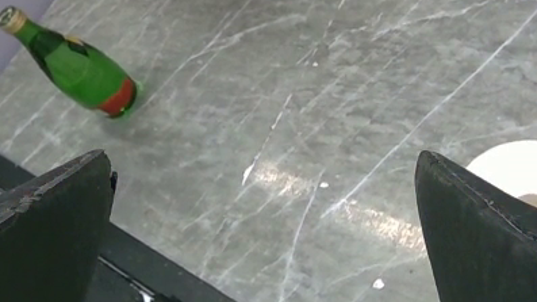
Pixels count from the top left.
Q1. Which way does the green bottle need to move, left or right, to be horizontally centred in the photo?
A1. Right.

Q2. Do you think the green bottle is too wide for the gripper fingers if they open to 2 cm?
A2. Yes.

